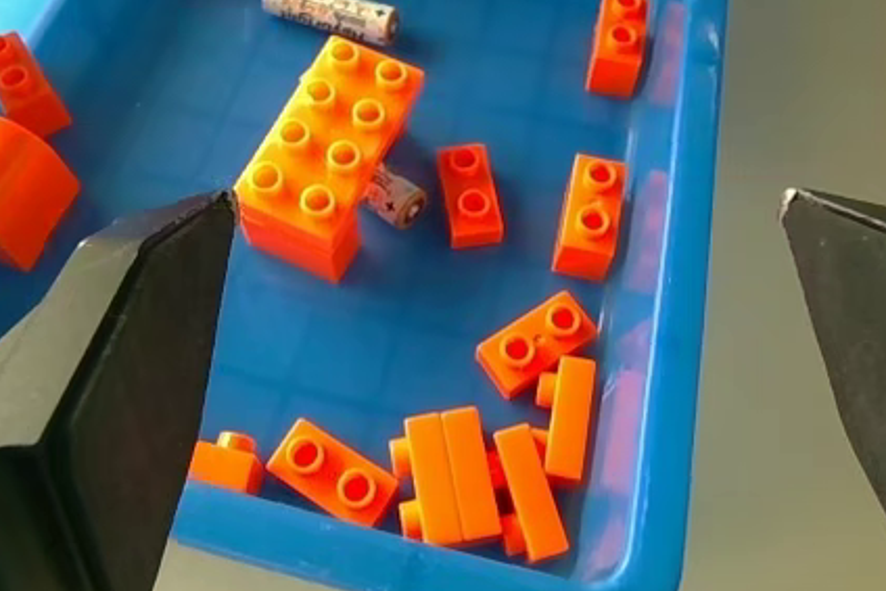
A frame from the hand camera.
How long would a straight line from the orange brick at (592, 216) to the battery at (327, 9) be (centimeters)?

11.1

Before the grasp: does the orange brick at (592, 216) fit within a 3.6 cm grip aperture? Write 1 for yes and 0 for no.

1

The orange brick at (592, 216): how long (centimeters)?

3.3

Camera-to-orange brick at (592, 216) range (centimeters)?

22.0

